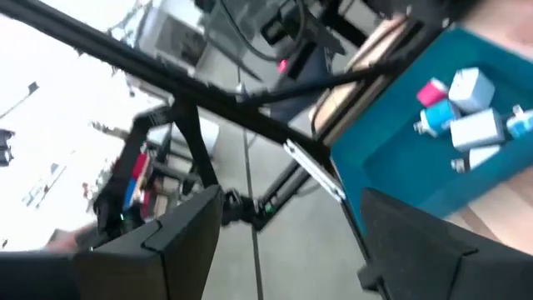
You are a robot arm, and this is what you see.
How far ahead of the fingertips is the white plug block located at (476, 130), measured along the gripper's pointing direction, in centimeters? Roughly is fine. Write numbers in words.
Answer: Twenty-two centimetres
In which direction and by how much should the end effector translate sideways to align with the white plug block located at (476, 130), in centimeters? Roughly is fine. Write numbers in words.
Answer: Right: twenty-four centimetres
How far ahead of the fingertips, along the gripper's axis, is the white plug-like block located at (470, 94), in centimeters? Roughly is fine. Write numbers in words.
Answer: Twenty-three centimetres
Should you shift left or right to be lined up with the white plug-like block located at (470, 94)?
Answer: Right
